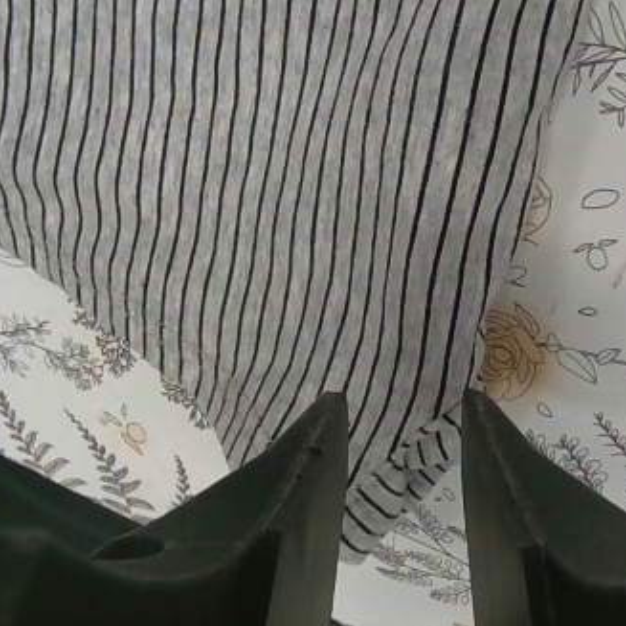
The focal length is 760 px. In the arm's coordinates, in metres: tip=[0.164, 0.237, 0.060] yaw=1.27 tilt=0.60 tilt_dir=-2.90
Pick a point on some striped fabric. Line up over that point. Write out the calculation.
Striped fabric: at (238, 85)
Spot straight below the gripper: (465, 329)
Offset right in the image: about -0.059 m
Offset up in the image: about 0.057 m
Image right, in the arm's axes = (cos(yaw), sin(yaw)) = (cos(1.27), sin(1.27)) = (0.296, 0.955)
Image up, in the arm's axes = (-sin(yaw), cos(yaw)) = (-0.955, 0.296)
Move = offset right * image right + offset up * image up = -0.059 * (0.296, 0.955) + 0.057 * (-0.955, 0.296) = (-0.072, -0.039) m
Target = tip + move = (0.164, 0.237) + (-0.072, -0.039) = (0.092, 0.198) m
Length of the move = sqrt((-0.072)^2 + (-0.039)^2) = 0.082 m
Lined up before the move (within 0.02 m)? 0.082 >= 0.02, so no
